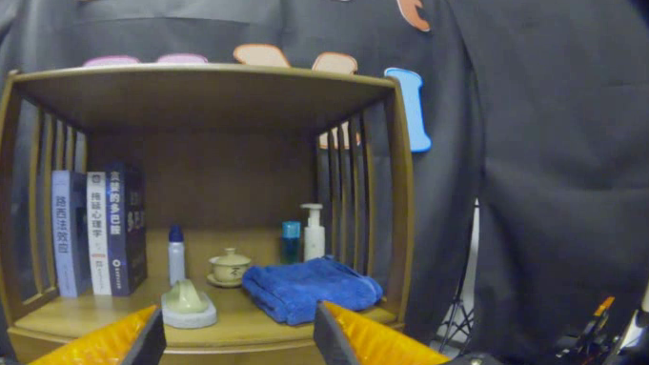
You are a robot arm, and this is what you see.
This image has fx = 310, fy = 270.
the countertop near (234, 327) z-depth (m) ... 0.37
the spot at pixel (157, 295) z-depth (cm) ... 47
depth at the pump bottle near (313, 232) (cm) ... 66
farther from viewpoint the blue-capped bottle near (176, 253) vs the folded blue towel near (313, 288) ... blue-capped bottle
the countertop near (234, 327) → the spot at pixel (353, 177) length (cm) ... 36
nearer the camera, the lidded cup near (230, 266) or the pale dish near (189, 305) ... pale dish
